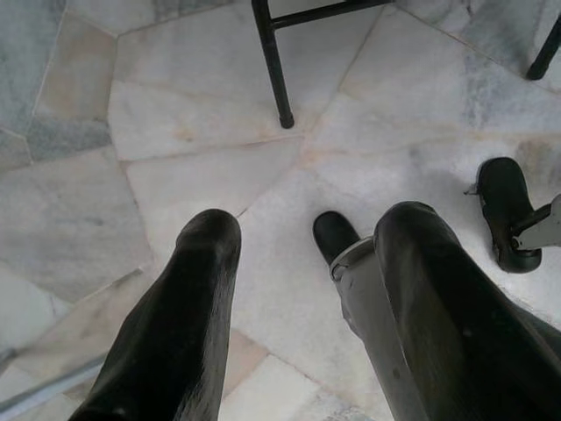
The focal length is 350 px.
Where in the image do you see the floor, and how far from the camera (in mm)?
[174,106], 625 mm

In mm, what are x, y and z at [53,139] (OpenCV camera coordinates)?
(-422, -132, 646)

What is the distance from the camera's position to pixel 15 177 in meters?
0.66

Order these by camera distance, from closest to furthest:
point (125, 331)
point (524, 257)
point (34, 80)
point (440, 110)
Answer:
point (125, 331)
point (524, 257)
point (440, 110)
point (34, 80)

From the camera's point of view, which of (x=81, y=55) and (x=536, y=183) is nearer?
(x=536, y=183)

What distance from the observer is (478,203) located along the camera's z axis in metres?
0.58

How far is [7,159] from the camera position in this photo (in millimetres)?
656

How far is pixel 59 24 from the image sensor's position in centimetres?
64.0

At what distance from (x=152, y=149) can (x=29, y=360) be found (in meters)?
0.48

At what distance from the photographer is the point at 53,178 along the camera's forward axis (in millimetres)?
649

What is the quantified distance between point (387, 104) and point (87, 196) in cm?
57.0

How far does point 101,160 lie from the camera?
2.097ft

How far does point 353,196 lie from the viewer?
0.60 metres

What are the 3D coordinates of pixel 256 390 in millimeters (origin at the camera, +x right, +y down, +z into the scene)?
(-38, 331, 622)

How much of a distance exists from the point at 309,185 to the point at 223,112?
0.20 m

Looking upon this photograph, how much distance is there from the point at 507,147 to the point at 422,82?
180 millimetres

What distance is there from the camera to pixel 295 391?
61.4 centimetres

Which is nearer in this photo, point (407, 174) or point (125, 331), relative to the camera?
point (125, 331)
